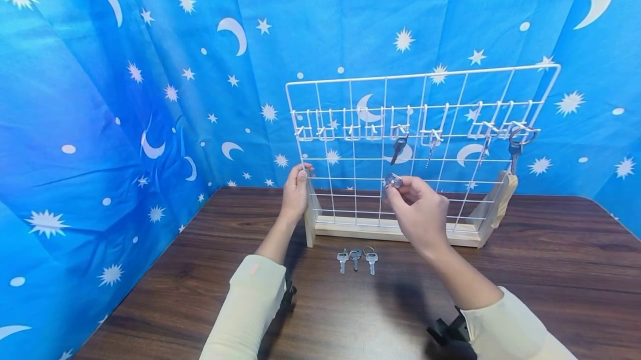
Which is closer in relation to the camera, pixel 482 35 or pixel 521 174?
pixel 482 35

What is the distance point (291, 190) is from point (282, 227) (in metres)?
0.078

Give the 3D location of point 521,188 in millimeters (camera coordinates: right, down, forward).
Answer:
(507, 23, 596)

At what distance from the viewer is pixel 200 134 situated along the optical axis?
26.70 inches

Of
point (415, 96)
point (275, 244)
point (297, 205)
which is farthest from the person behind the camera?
point (415, 96)

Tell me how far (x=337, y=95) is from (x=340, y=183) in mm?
275

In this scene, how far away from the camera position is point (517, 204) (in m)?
0.570

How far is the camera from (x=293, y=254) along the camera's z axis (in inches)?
21.11

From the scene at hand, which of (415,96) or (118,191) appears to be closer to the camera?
(118,191)

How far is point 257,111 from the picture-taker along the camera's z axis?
603 millimetres

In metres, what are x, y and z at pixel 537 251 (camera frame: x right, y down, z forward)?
(0.431, 0.156, 0.469)

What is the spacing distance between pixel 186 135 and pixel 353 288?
579mm

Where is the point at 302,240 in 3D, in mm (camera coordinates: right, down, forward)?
(-34, 161, 567)

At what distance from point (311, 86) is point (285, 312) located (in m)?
0.517

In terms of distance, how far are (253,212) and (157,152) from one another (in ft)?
0.932

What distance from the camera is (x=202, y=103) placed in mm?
636

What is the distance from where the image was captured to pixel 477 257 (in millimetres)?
474

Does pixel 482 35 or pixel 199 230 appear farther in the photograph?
pixel 199 230

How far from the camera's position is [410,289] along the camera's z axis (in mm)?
439

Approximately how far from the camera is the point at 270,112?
1.973ft

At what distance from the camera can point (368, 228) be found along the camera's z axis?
534 millimetres

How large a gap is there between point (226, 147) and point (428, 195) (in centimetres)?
58.8

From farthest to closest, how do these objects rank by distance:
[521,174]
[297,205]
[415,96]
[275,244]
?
[521,174], [415,96], [297,205], [275,244]
